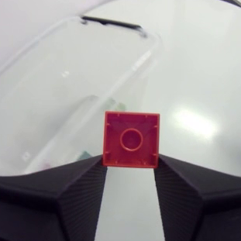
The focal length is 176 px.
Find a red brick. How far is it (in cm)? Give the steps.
Position in the image: (131, 140)
Opposite edges: (104, 138), (158, 141)
Size in pixels = √((158 - 104)² + (141 - 138)²) = 54 px
Physical size ≈ 3.2 cm
Distance = focal length · physical size / size in pixels = 176 · 3.2 / 54 = 10.4 cm
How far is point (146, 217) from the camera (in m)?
0.237
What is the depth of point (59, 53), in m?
0.270
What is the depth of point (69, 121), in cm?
34.9
